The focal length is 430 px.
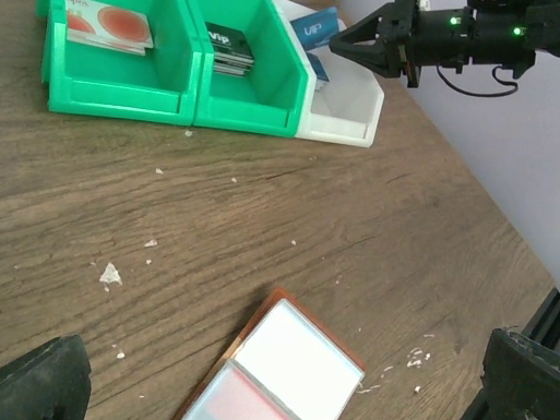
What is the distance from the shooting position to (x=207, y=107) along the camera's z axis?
0.403 meters

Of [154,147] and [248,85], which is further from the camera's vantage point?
[248,85]

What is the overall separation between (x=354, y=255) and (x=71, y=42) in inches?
14.07

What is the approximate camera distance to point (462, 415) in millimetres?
415

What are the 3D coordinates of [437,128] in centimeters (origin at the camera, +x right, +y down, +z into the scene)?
(27.6, -14.4, 74.4)

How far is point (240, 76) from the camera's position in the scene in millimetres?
525

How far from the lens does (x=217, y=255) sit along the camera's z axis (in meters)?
0.370

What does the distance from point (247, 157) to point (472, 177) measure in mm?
435

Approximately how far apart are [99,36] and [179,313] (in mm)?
289

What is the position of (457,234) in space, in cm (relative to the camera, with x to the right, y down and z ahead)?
(24.6, 3.3, 58.8)

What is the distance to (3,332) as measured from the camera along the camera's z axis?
26.1 centimetres

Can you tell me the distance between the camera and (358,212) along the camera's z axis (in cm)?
50.2

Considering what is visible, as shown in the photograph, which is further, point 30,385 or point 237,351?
point 237,351

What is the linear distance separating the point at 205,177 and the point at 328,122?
16.5 centimetres

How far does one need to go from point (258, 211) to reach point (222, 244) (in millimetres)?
60

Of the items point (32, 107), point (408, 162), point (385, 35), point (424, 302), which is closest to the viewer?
point (32, 107)

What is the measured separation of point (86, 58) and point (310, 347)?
34.1 cm

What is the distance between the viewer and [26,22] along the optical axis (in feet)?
1.324

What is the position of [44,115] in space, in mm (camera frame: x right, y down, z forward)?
(-199, -80, 358)

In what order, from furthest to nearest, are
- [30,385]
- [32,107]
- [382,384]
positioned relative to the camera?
[382,384], [32,107], [30,385]

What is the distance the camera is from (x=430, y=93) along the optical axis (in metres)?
0.787

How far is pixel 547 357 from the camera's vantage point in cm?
7.6

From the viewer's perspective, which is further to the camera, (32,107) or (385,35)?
(385,35)
